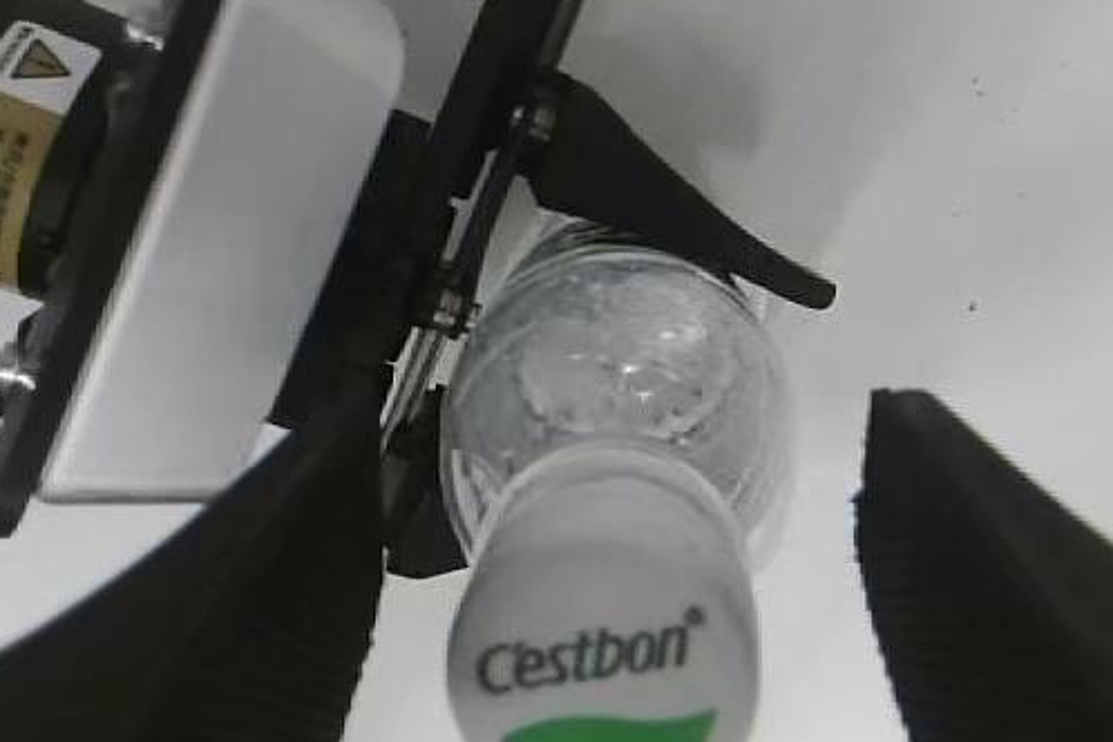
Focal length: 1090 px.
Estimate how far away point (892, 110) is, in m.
0.270
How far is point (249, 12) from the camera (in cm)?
12.4
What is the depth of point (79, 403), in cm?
12.8
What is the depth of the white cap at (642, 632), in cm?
10.8
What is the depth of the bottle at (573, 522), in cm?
17.8
